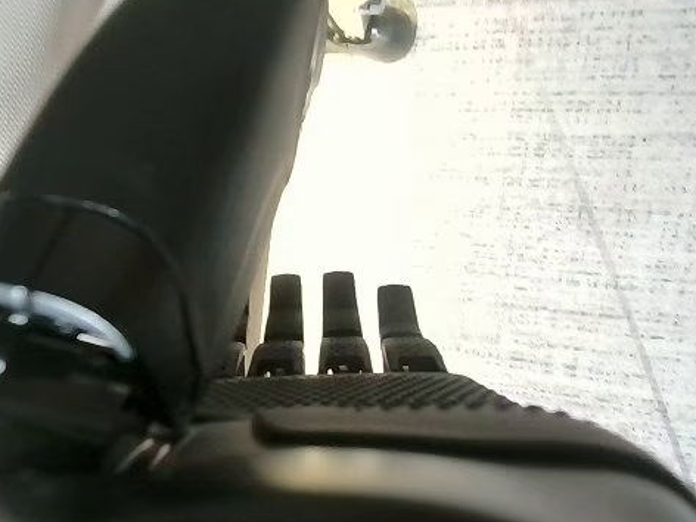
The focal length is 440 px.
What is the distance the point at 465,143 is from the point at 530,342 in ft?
0.850

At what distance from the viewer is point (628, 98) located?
531 millimetres

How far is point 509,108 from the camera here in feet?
1.802

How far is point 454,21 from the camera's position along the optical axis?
54.1 centimetres

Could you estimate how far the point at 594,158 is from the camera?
1.794 ft

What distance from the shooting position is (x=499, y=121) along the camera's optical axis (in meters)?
0.553

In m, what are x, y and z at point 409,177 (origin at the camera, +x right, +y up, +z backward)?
(0.075, 0.106, -0.579)

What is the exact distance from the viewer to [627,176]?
0.545m

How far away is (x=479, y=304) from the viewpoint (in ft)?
1.954

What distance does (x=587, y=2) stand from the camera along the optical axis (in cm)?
51.9

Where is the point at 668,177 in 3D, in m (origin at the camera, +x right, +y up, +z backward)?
(0.344, 0.091, -0.540)

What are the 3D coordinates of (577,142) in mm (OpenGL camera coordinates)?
(253, 134, -546)

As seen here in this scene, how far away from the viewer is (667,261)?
21.91 inches

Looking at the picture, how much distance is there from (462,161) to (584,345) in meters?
0.267

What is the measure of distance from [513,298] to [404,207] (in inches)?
6.87

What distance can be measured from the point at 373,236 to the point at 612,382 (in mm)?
333

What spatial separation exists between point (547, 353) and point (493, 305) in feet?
0.280

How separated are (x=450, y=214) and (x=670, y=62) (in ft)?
0.864
